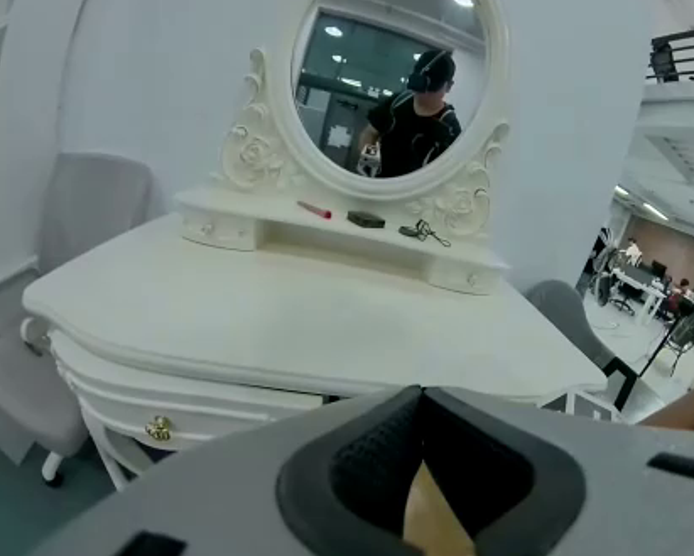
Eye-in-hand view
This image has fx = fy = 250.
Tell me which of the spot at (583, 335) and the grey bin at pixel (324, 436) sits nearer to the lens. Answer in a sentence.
The camera can't see the grey bin from here.
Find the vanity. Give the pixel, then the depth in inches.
(294, 316), 15 in
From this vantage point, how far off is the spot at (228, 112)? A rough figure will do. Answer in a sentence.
The depth at the spot at (228, 112) is 21 in.
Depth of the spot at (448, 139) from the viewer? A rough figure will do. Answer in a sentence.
From the look of it, the spot at (448, 139) is 21 in from the camera.
